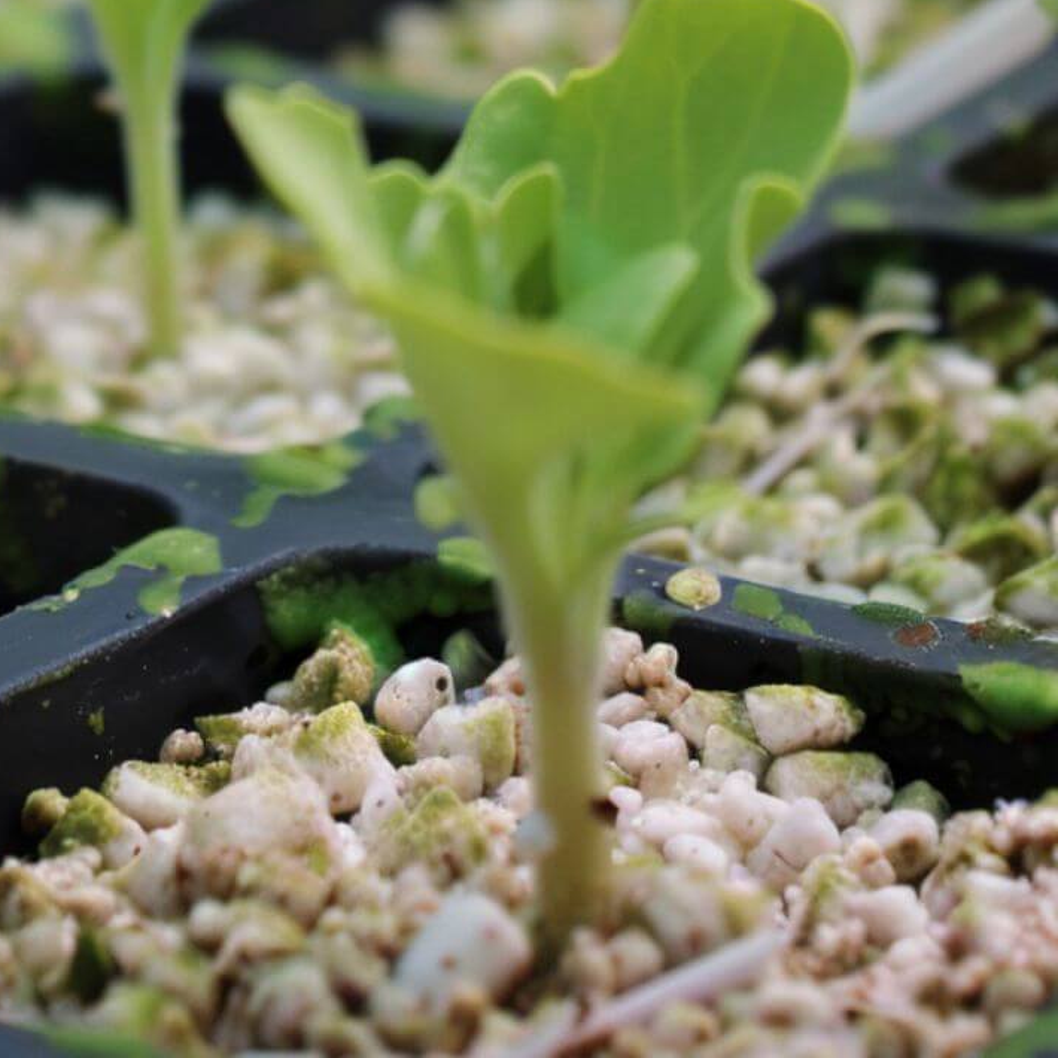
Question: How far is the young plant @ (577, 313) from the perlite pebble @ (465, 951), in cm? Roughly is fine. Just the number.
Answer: 3

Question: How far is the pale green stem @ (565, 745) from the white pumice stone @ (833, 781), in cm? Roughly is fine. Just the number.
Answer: 3

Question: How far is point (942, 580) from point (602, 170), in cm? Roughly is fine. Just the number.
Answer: 5

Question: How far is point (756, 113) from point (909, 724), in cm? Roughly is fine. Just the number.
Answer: 4

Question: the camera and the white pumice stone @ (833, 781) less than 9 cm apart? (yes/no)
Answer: No.

